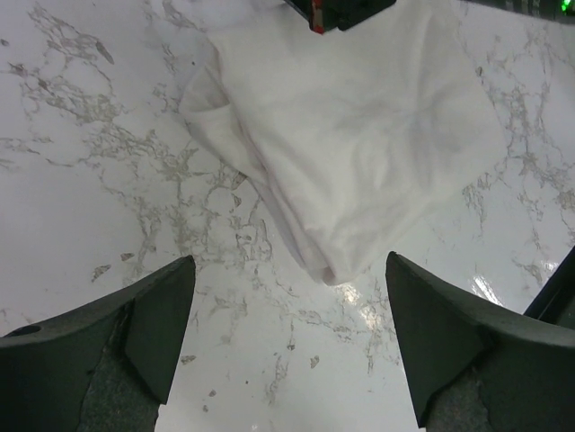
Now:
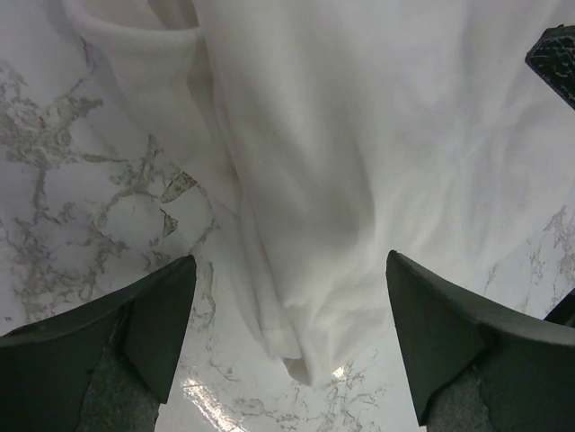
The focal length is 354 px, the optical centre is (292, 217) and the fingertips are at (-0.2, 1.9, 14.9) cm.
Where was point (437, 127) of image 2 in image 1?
[369, 116]
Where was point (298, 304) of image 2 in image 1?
[315, 229]
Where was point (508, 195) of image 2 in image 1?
[441, 145]
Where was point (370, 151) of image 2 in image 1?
[325, 135]
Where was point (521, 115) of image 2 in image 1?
[433, 99]
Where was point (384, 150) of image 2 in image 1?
[334, 133]
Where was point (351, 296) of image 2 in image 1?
[350, 226]
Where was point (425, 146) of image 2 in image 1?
[363, 127]
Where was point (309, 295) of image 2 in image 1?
[321, 224]
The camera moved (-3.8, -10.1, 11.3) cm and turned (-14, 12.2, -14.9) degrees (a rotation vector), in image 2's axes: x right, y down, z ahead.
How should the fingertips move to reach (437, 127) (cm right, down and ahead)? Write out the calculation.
Match in image 1: (369, 116)
Lens distortion: small
Without the rotation = (369, 116) rotated by (14, -12.2, 14.9) degrees = (333, 35)
Parallax in x = 333 - 437 = -104 px
Pixels from centre = 333 - 292 = 41 px
Depth = (focal length * move right - pixels from centre * move ahead) / parallax = (354 * (-3.8) - 41 * 11.3) / (-104) = (-1345.2 - 463.3) / (-104) = -1808.5 / (-104) = 17.4 cm
Right of the camera = (x - centre x) * depth / focal length = (437 - 292) * 17.4 / 354 = 7.1 cm
Down from the camera = (y - centre y) * depth / focal length = (127 - 217) * 17.4 / 354 = -4.4 cm
From the fingertips = (right, down, depth) - fingertips = (7.1, -4.4, 17.4) - (-0.2, 1.9, 14.9) = (7.3, -6.3, 2.5) cm
Between the fingers? no
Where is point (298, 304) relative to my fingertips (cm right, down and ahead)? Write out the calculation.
Match in image 1: (315, 229)
Lens distortion: small
Without the rotation = (315, 229) rotated by (14, -12.2, 14.9) degrees = (247, 137)
Parallax in y = 137 - 304 = -167 px
Pixels from centre = 137 - 217 = -80 px
Depth = (focal length * move down - pixels from centre * move ahead) / parallax = (354 * (-10.1) - (-80) * 11.3) / (-167) = (-3575.4 - (-904)) / (-167) = -2671.4 / (-167) = 16.0 cm
Right of the camera = (x - centre x) * depth / focal length = (298 - 292) * 16.0 / 354 = 0.3 cm
Down from the camera = (y - centre y) * depth / focal length = (304 - 217) * 16.0 / 354 = 3.9 cm
From the fingertips = (right, down, depth) - fingertips = (0.3, 3.9, 16.0) - (-0.2, 1.9, 14.9) = (0.5, 2.0, 1.1) cm
Between the fingers? no
